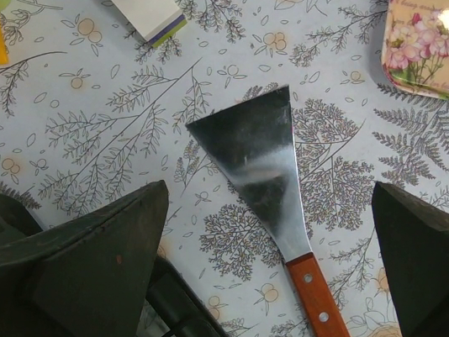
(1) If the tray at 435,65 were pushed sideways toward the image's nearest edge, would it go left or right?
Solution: Right
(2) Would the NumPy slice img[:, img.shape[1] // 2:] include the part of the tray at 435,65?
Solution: Yes
